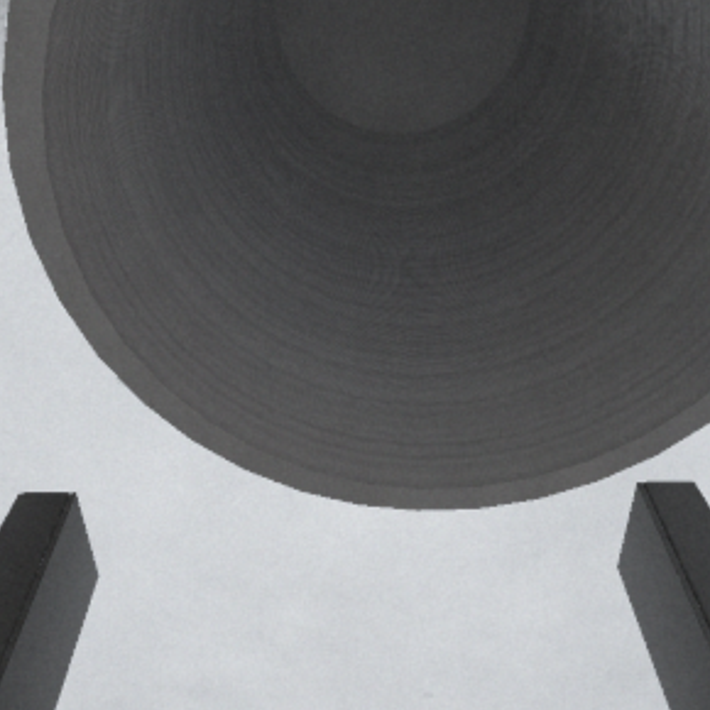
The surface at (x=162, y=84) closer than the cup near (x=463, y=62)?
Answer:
Yes
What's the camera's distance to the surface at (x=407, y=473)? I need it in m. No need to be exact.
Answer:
0.08
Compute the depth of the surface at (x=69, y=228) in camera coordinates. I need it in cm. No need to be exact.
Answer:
7
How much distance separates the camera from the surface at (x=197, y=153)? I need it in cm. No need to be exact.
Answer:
10
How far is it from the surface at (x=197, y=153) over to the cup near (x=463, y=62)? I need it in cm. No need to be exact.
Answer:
7
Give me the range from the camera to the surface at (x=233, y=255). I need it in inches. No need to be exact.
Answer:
4
